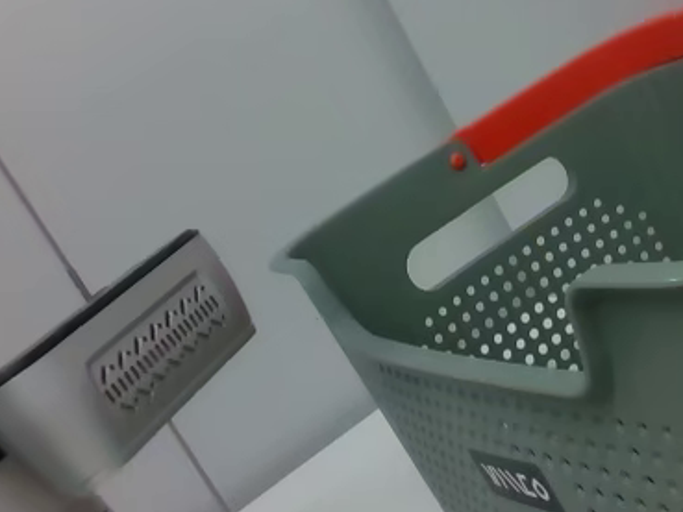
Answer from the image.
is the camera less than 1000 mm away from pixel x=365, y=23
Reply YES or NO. YES.
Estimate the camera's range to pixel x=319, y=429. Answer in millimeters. 874 mm.
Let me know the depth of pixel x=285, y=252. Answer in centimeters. 54.1 cm.
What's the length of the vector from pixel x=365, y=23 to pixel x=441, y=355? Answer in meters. 0.503 m.
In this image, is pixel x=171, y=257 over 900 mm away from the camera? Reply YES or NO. NO.
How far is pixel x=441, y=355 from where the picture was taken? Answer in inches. 15.6 in.
